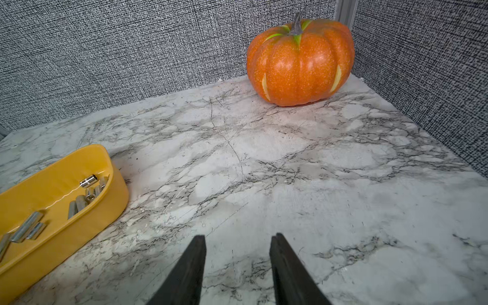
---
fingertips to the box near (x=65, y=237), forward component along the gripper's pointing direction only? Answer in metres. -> 0.097 meters
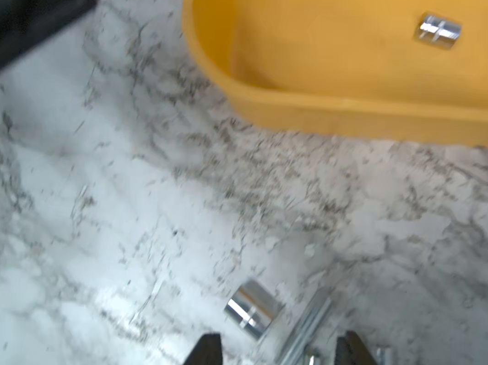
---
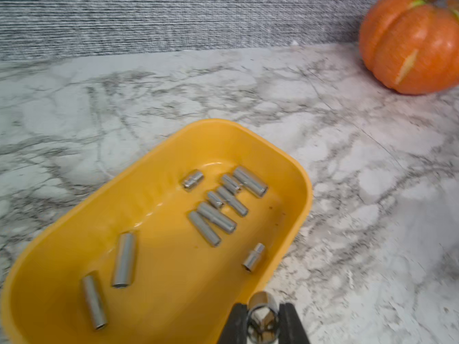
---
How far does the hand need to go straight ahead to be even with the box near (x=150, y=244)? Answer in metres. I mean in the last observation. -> 0.120 meters
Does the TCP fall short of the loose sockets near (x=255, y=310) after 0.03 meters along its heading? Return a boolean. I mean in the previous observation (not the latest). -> true
